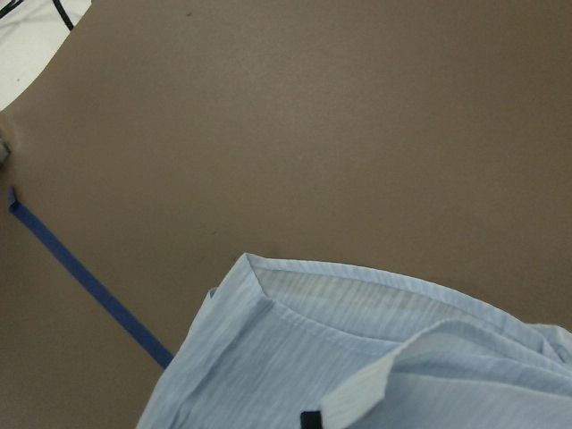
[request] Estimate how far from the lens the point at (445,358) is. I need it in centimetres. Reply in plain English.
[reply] Along the camera's viewing axis, the point at (445,358) is 20.7 centimetres out.
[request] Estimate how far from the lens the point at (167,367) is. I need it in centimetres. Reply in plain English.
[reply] Along the camera's viewing axis, the point at (167,367) is 24.5 centimetres out.
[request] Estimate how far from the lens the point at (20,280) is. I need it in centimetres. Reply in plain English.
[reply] Along the camera's viewing axis, the point at (20,280) is 28.9 centimetres out.
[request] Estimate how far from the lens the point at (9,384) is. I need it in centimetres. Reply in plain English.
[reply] Along the camera's viewing axis, the point at (9,384) is 27.7 centimetres out.
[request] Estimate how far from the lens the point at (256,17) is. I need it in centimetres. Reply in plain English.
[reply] Along the camera's viewing axis, the point at (256,17) is 28.0 centimetres out.
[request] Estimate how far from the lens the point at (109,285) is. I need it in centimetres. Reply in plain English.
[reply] Along the camera's viewing axis, the point at (109,285) is 27.1 centimetres out.
